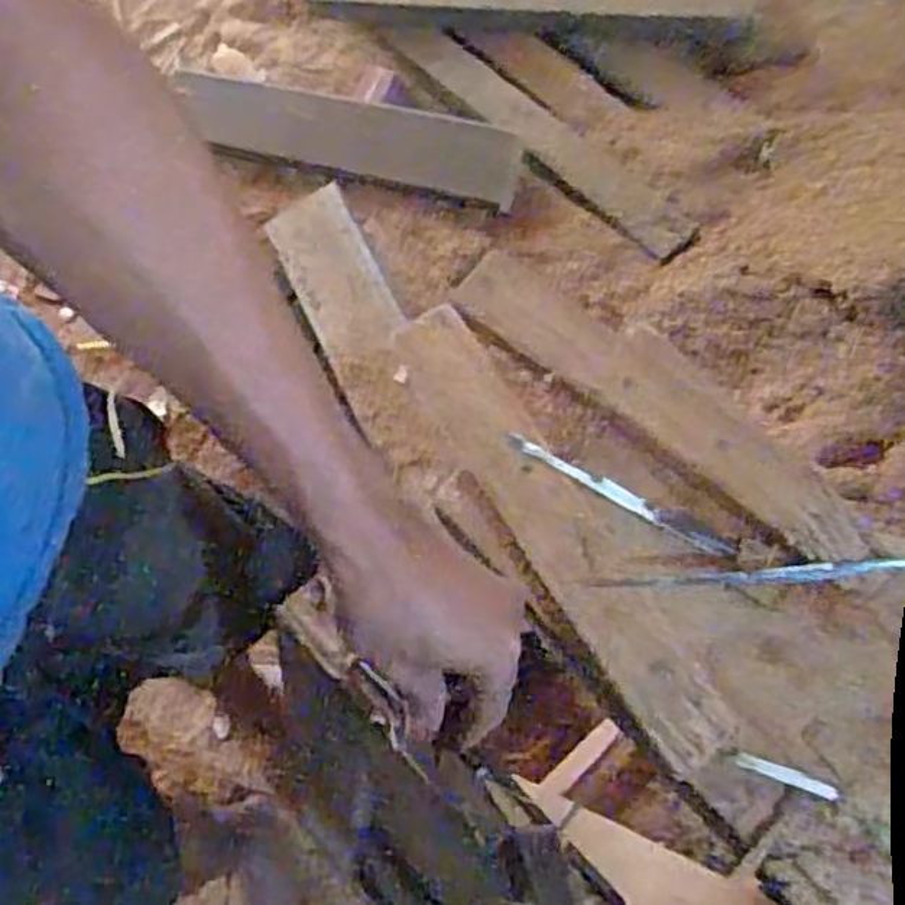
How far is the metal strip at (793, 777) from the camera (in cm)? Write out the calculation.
Endpoints: (734, 755), (840, 797)
Real span ≈ 5.0 cm
Apparent span = √((840 − 734)² + (797 − 755)²) = 114 px
Focal length ≈ 930 px
Depth = focal length × real span ÷ apparent span = 930 × 5.0 ÷ 114 = 40.8 cm
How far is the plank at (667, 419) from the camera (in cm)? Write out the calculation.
Endpoints: (474, 266), (868, 546)
Real span ≈ 23.5 cm
Apparent span = √((868 − 474)² + (546 − 266)²) = 483 px
Depth = focal length × real span ÷ apparent span = 930 × 23.5 ÷ 483 = 45.2 cm
